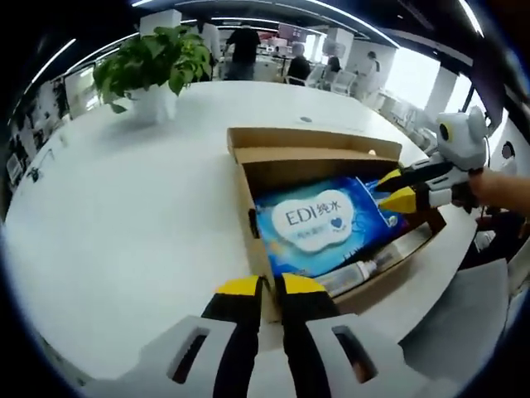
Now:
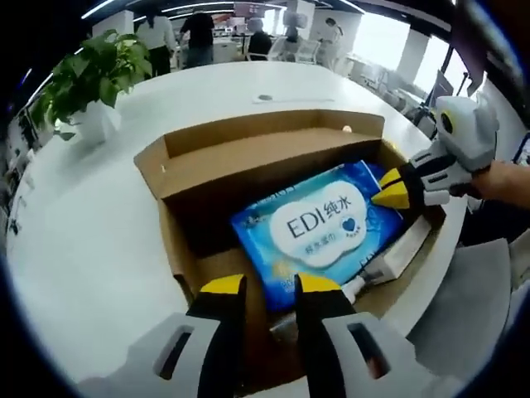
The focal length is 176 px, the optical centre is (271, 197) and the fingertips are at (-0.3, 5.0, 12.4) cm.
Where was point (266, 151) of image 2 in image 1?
[301, 154]
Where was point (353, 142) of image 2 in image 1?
[372, 159]
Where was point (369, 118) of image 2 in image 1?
[390, 145]
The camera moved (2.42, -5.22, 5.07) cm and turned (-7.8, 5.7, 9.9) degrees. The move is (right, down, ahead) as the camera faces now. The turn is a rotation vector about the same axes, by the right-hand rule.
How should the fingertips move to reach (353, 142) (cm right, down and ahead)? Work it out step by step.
Match in image 1: (372, 159)
Lens distortion: too large to triangulate
Depth ≈ 19.4 cm
Right of the camera ≈ 10.2 cm
Down from the camera ≈ -6.9 cm
From the fingertips = (right, down, depth) - fingertips = (10.2, -6.9, 19.4) - (-0.3, 5.0, 12.4) = (10.5, -11.9, 7.0) cm
Between the fingers? no
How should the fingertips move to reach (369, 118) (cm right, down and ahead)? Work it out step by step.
Match in image 1: (390, 145)
Lens distortion: too large to triangulate
Depth ≈ 23.4 cm
Right of the camera ≈ 16.2 cm
Down from the camera ≈ -12.9 cm
From the fingertips = (right, down, depth) - fingertips = (16.2, -12.9, 23.4) - (-0.3, 5.0, 12.4) = (16.5, -17.9, 11.0) cm
Between the fingers? no
